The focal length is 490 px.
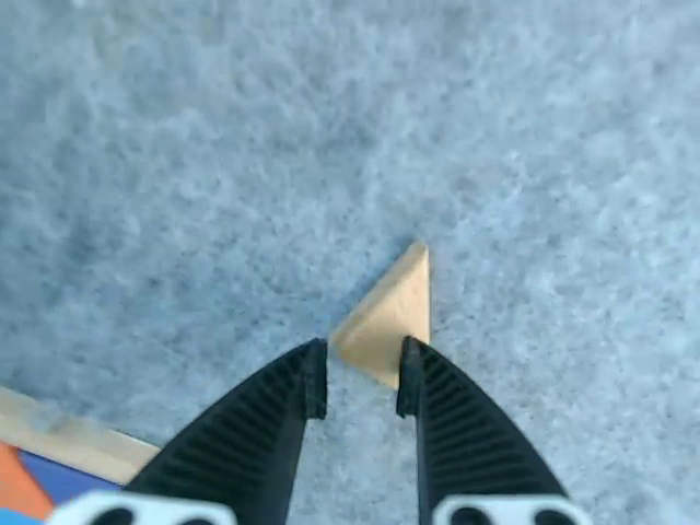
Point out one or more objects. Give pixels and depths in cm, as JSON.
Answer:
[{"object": "tray", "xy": [60, 441], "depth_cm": 13.4}, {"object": "small plain wooden triangle", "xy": [393, 315], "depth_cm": 12.0}]

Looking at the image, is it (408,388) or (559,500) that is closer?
(559,500)

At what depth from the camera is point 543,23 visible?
96 mm

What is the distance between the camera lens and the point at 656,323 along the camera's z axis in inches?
5.05

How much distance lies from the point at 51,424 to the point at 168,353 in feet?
0.129

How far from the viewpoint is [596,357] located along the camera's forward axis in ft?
0.437

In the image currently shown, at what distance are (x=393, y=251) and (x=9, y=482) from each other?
0.129 metres

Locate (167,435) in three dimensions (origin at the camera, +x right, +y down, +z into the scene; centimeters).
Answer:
(-5.7, 5.0, 14.5)

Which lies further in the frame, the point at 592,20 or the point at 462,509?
the point at 592,20

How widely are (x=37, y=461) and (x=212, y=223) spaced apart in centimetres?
8.7

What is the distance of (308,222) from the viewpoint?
11.4 centimetres

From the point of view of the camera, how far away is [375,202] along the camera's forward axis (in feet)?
0.369

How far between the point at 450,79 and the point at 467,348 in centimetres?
6.8

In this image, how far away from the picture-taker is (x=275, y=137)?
0.105 metres

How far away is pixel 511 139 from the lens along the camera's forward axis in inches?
4.18

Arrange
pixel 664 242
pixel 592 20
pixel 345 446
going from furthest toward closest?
pixel 345 446
pixel 664 242
pixel 592 20

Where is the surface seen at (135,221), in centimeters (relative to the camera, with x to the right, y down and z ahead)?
(-5.2, -0.9, 11.3)

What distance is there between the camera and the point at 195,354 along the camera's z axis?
131mm
